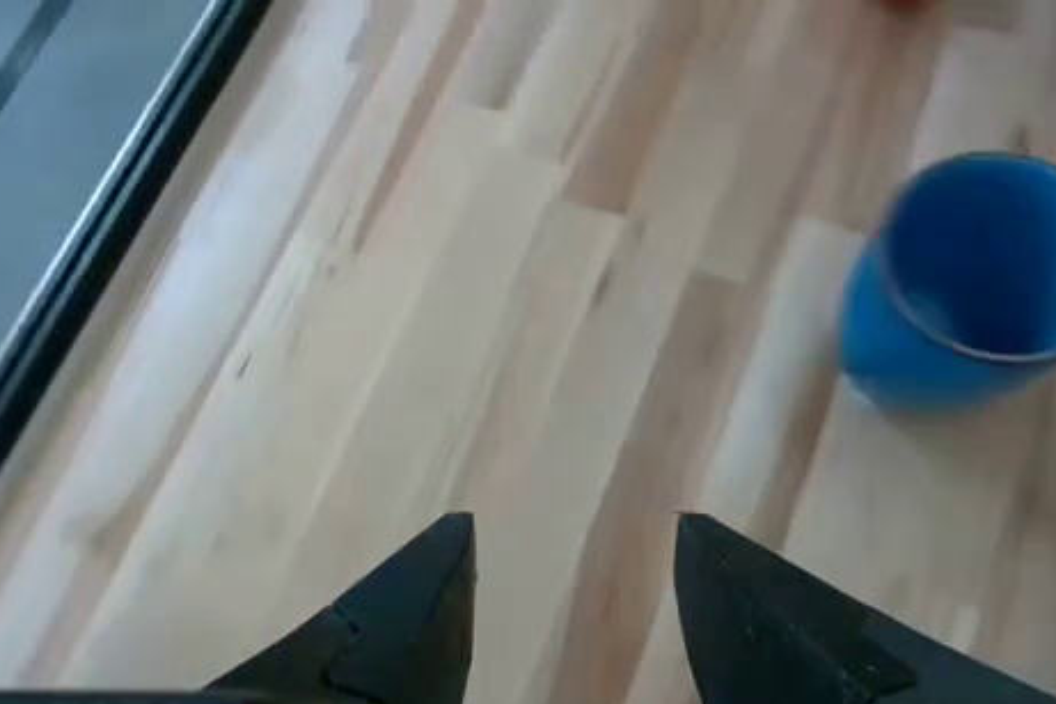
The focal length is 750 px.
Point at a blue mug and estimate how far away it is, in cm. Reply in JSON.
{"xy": [983, 276], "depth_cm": 32.3}
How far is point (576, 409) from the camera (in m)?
0.382
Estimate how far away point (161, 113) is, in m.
0.452
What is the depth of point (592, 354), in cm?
38.9
